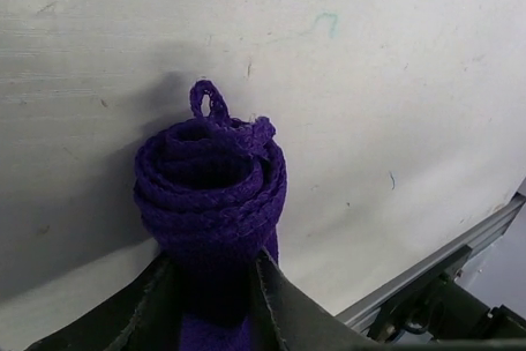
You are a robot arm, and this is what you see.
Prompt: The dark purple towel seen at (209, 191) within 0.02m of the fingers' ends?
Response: no

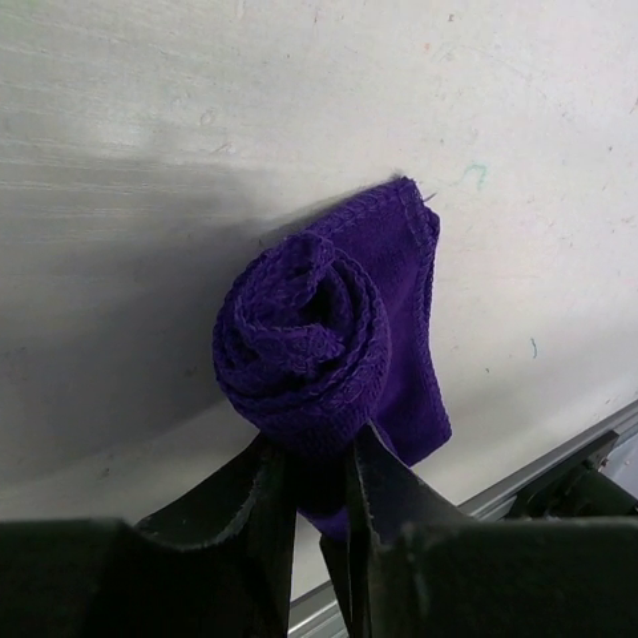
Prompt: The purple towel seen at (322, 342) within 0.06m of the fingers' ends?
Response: yes

